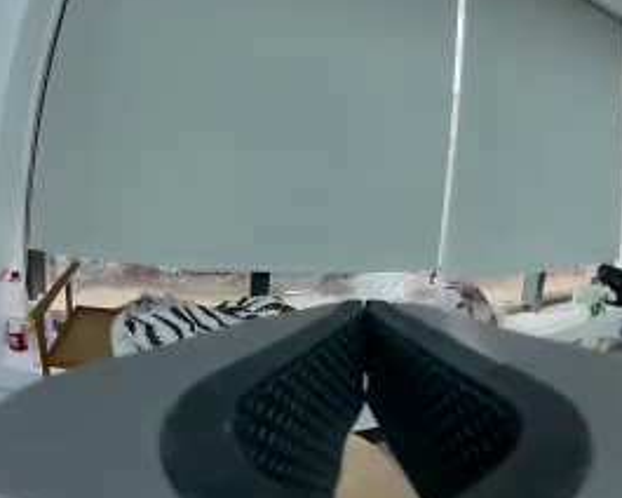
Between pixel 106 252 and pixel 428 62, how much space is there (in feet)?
5.071

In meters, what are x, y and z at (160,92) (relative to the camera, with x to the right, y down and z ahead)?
(-0.560, -0.527, 1.159)

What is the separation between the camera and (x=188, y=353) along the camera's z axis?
0.091 metres

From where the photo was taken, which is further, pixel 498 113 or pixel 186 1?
pixel 498 113

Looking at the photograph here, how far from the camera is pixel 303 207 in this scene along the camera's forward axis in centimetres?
141.1

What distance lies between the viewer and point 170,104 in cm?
117.9

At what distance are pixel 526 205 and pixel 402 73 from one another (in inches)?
41.07

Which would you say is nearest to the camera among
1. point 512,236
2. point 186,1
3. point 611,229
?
point 186,1

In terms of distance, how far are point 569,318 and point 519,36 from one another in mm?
1732

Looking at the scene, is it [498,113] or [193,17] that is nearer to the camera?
[193,17]

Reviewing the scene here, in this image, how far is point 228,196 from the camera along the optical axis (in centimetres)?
132.5

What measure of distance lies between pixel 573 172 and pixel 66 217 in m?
2.591

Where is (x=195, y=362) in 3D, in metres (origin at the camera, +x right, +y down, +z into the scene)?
(-0.027, 0.028, 0.087)

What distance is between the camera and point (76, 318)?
1031 mm

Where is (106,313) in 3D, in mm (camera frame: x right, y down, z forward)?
(-624, 225, 1088)

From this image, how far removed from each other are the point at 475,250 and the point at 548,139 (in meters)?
0.801

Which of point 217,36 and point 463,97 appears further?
point 463,97

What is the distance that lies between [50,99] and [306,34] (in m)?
1.003

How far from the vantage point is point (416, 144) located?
1.467 m

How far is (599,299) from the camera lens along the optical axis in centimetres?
133.8

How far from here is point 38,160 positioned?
1.127 meters

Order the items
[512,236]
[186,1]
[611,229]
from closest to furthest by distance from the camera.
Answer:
[186,1]
[512,236]
[611,229]

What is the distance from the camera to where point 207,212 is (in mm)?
1324
